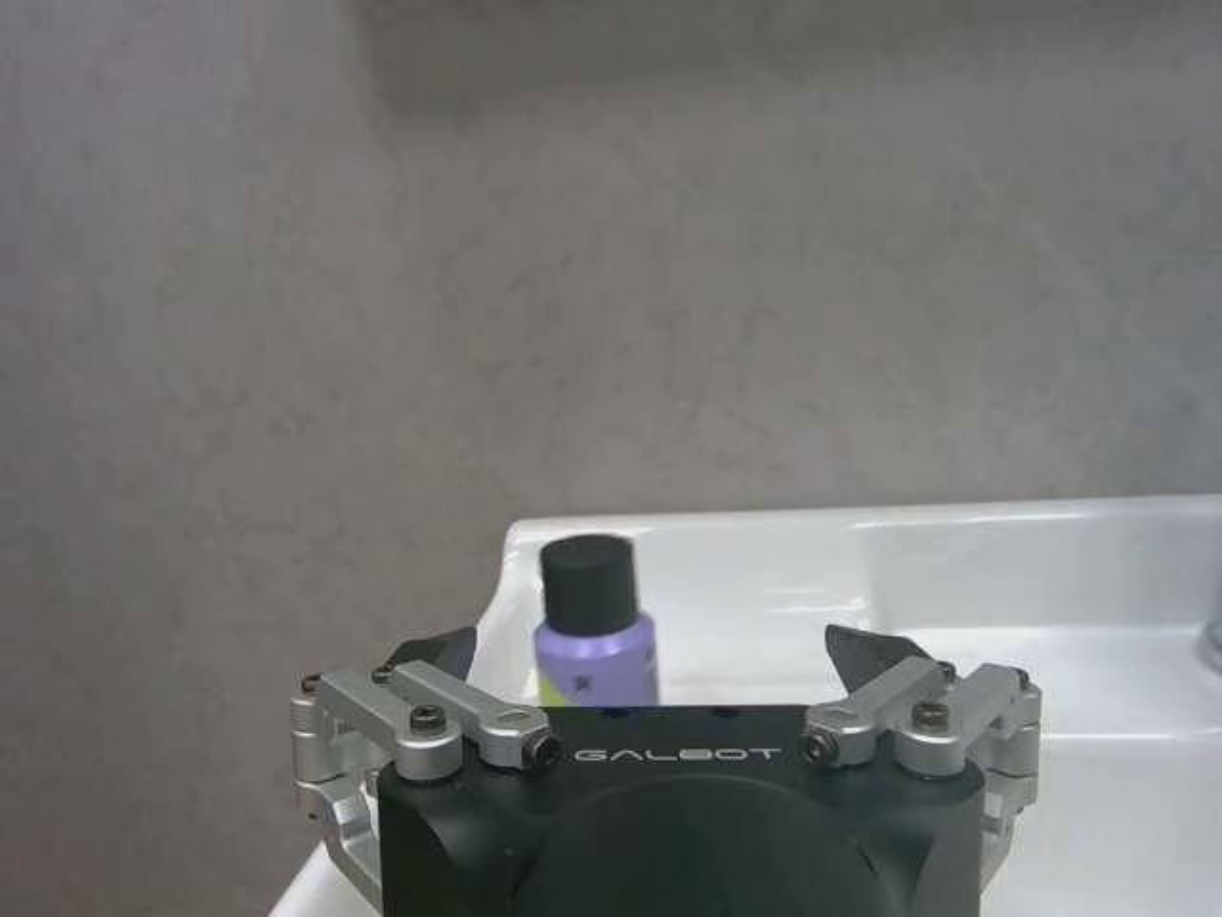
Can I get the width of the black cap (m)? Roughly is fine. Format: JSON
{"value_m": 0.03}
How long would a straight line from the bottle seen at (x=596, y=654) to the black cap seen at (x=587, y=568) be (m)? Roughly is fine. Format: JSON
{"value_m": 0.03}
